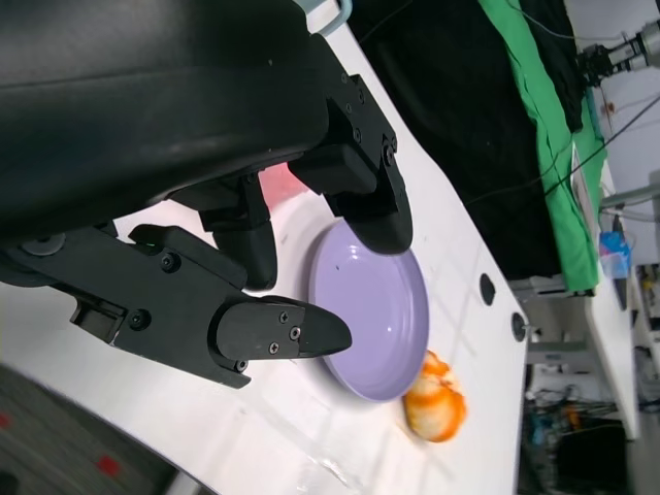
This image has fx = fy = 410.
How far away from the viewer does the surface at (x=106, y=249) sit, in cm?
The depth is 7.6 centimeters.
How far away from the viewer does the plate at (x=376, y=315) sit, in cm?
The depth is 46.6 centimeters.
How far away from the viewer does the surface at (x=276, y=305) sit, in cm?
The depth is 11.4 centimeters.
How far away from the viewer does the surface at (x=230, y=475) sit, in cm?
The depth is 29.9 centimeters.
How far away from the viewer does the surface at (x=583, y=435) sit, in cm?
The depth is 236.5 centimeters.
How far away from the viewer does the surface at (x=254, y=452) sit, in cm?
The depth is 31.7 centimeters.
